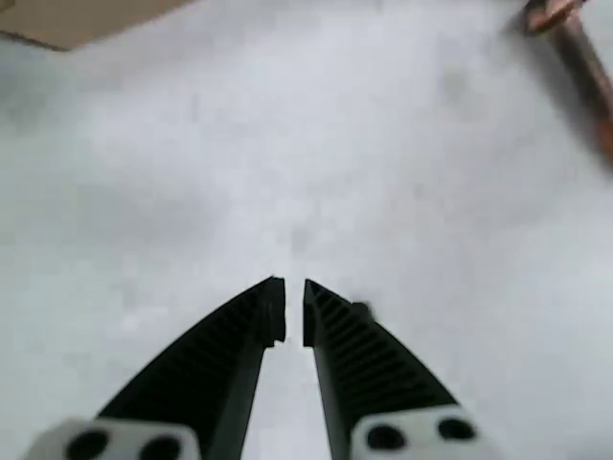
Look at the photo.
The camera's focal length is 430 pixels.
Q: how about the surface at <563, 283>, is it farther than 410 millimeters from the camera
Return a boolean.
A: False
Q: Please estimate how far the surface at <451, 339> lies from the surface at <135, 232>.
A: It's about 138 millimeters.
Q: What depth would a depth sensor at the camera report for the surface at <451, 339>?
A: 184 millimeters or so.
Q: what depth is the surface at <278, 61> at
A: I'd say 159 millimeters.
